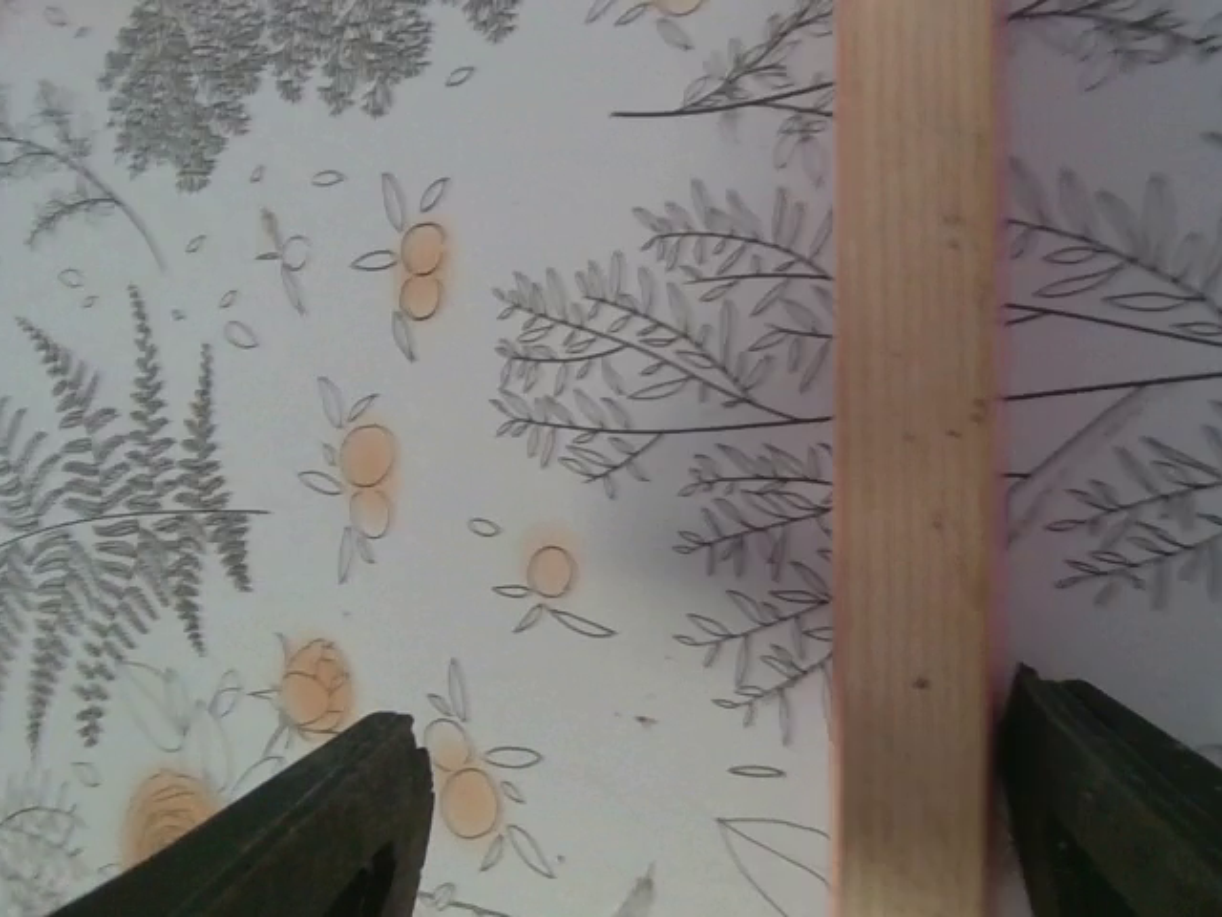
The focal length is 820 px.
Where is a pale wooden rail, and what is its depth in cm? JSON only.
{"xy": [917, 113], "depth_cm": 9.2}
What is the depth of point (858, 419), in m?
0.093
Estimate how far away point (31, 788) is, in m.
0.189
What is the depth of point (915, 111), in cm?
9.2
